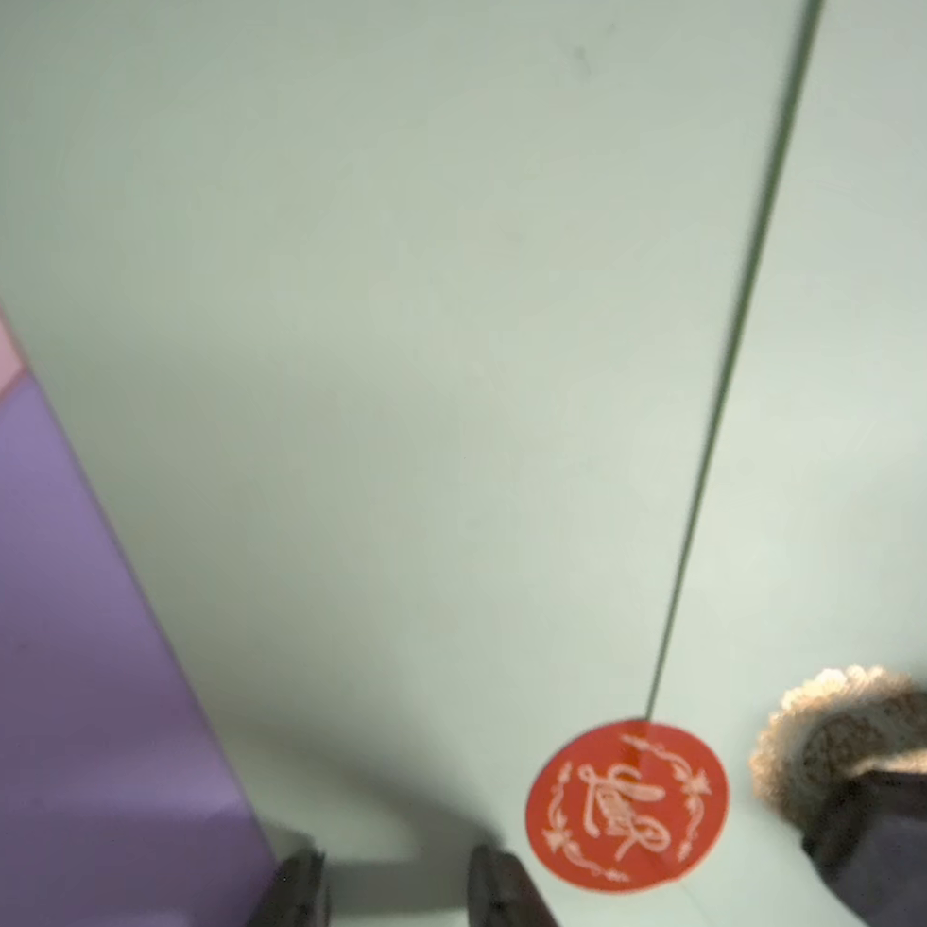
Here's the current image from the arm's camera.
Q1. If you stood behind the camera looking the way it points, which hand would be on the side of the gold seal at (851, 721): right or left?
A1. Right

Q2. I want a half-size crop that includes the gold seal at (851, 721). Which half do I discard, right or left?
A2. Left

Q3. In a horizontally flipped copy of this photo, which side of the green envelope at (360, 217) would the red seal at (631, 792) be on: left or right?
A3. Left

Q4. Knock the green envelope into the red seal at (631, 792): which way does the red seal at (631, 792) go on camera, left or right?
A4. Right

